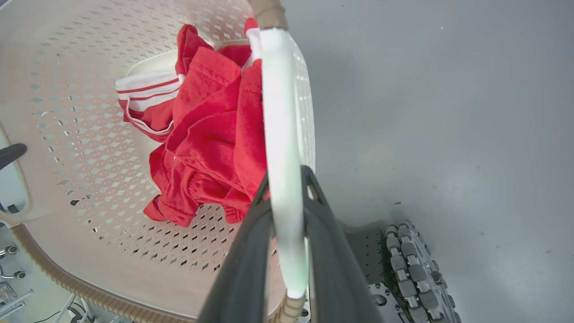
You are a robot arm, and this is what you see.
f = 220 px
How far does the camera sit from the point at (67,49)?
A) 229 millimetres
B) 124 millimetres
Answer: A
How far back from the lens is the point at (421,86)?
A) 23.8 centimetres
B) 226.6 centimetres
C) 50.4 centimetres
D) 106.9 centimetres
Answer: A
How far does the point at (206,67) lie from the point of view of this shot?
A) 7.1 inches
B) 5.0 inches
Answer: A
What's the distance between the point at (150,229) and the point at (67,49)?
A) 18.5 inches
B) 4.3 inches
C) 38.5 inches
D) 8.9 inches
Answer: D
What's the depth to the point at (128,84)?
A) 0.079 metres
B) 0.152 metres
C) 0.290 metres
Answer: C
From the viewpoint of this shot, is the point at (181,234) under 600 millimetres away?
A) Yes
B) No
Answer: A
